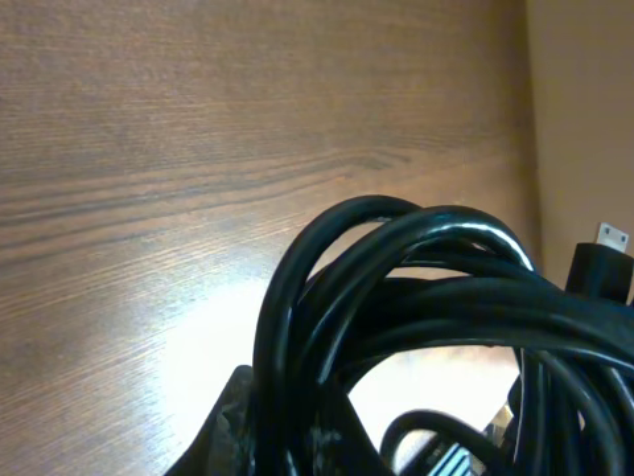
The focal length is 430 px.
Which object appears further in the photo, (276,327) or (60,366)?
(60,366)

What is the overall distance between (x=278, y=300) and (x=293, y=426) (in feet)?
0.069

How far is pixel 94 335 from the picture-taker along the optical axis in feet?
0.757

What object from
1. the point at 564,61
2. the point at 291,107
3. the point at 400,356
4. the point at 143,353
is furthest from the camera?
the point at 564,61

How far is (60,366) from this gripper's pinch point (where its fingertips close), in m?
0.183

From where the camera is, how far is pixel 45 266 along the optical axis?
0.213 m

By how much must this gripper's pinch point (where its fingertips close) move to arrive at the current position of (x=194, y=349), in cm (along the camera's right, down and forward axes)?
(-7.4, 3.9, 18.2)

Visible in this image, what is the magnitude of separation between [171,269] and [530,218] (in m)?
0.614

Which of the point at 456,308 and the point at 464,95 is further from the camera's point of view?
the point at 464,95

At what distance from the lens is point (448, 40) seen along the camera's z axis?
0.498 m

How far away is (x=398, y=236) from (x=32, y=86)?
0.708 ft

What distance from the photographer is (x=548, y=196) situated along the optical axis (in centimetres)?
72.5

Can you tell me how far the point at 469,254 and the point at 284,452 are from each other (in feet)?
0.183

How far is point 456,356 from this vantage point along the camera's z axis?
1.746 ft

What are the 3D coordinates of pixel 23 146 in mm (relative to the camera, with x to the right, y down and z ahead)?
(-146, -46, 205)

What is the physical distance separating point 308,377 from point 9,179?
203 mm

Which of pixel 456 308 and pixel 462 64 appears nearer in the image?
pixel 456 308

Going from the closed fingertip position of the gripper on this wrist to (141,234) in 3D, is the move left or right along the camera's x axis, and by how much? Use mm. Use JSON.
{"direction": "left", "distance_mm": 98}

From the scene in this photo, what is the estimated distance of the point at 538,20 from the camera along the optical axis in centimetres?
67.0

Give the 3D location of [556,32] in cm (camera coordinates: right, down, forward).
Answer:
(35.9, -30.8, 65.9)

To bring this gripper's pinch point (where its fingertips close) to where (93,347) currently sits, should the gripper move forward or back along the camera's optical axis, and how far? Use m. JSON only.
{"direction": "forward", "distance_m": 0.136}

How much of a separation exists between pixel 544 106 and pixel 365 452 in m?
0.763

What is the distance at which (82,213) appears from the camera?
0.739ft

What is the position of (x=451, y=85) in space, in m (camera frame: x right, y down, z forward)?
(0.154, -0.176, 0.503)

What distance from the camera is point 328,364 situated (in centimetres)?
7.3

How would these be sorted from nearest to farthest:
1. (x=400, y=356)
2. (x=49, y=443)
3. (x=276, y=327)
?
(x=276, y=327)
(x=49, y=443)
(x=400, y=356)

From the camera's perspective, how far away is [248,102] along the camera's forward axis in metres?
0.302
